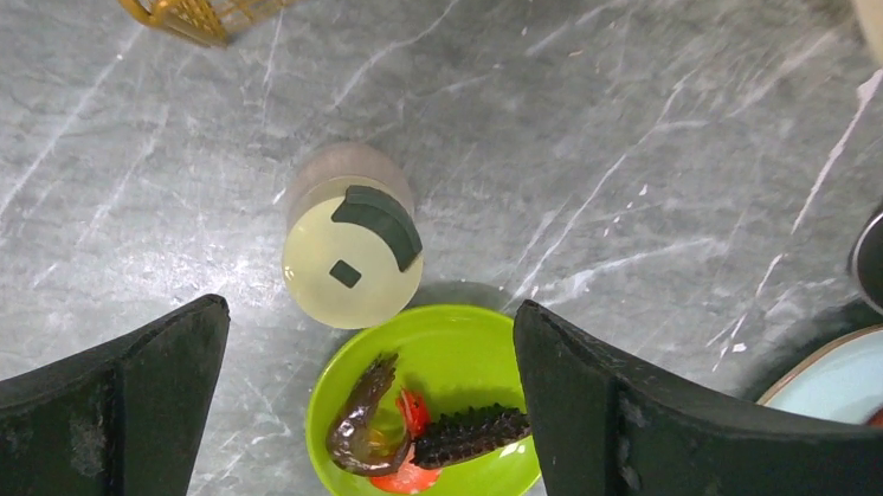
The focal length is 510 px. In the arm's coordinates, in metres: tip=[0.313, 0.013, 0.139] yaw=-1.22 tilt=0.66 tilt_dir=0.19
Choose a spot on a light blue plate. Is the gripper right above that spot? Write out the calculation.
Light blue plate: at (838, 385)
Going straight down, the gripper lands at: (363, 283)
Error right in the picture ≈ 0.310 m
Error up in the picture ≈ -0.108 m
Picture right, in the arm's axes = (cos(yaw), sin(yaw)) = (cos(-1.22), sin(-1.22)) = (0.344, -0.939)
Picture up, in the arm's axes = (-sin(yaw), cos(yaw)) = (0.939, 0.344)
Move = error right × picture right + error up × picture up = 0.310 × (0.344, -0.939) + (-0.108) × (0.939, 0.344) = (0.005, -0.328) m
Target = tip + move = (0.313, 0.013) + (0.005, -0.328) = (0.318, -0.315) m
Distance to move = √(0.005² + (-0.328)²) = 0.328 m
Lined up (within 0.02 m)? 0.328 ≥ 0.02, so no
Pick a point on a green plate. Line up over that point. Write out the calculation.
Green plate: at (451, 340)
Going straight down, the gripper lands at: (363, 283)
Error right in the picture ≈ 0.057 m
Error up in the picture ≈ -0.068 m
Picture right, in the arm's axes = (cos(yaw), sin(yaw)) = (cos(-1.22), sin(-1.22)) = (0.344, -0.939)
Picture up, in the arm's axes = (-sin(yaw), cos(yaw)) = (0.939, 0.344)
Move = error right × picture right + error up × picture up = 0.057 × (0.344, -0.939) + (-0.068) × (0.939, 0.344) = (-0.044, -0.077) m
Target = tip + move = (0.313, 0.013) + (-0.044, -0.077) = (0.269, -0.064) m
Distance to move = √((-0.044)² + (-0.077)²) = 0.089 m
Lined up before the move (within 0.02 m)? 0.089 ≥ 0.02, so no
